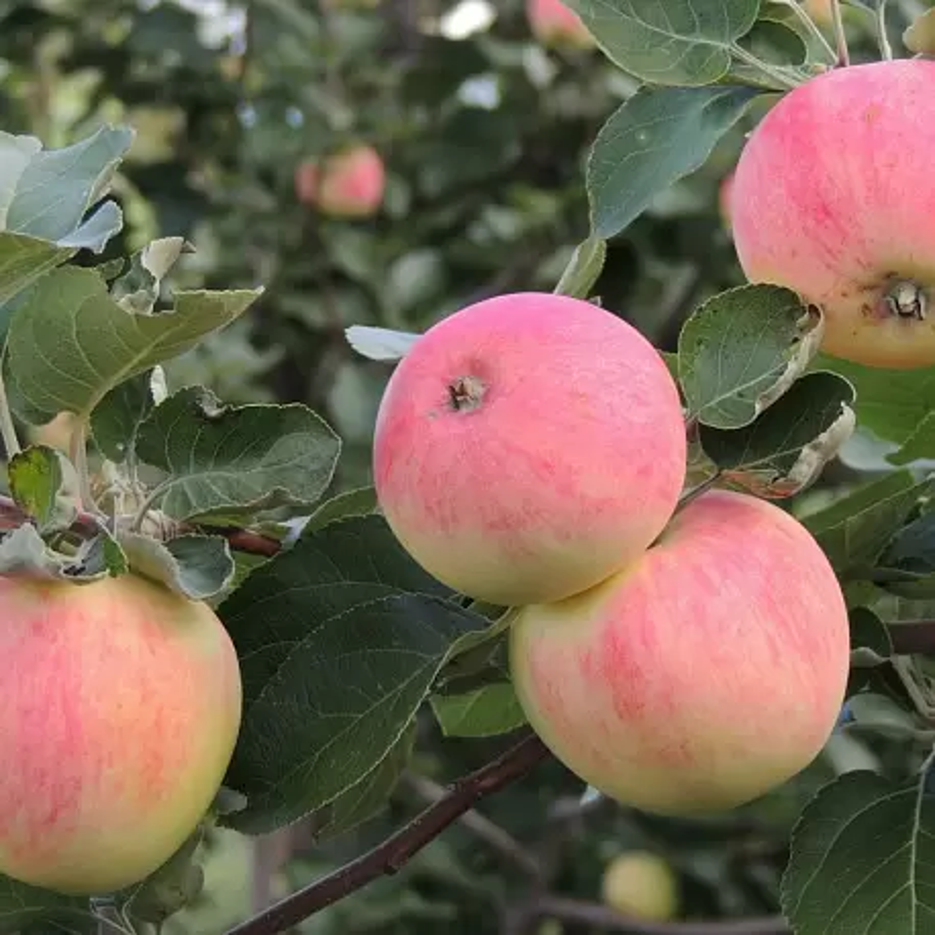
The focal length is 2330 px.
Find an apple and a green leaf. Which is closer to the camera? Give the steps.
Apple: at (691, 662), depth ≈ 47.6 cm
Green leaf: at (333, 664), depth ≈ 52.4 cm
Comparison: 47.6 < 52.4
Closer to the camera: apple
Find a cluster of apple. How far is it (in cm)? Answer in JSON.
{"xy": [611, 554], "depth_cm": 47.8}
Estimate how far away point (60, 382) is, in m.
0.514
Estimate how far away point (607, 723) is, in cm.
48.1
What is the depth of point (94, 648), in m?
0.474
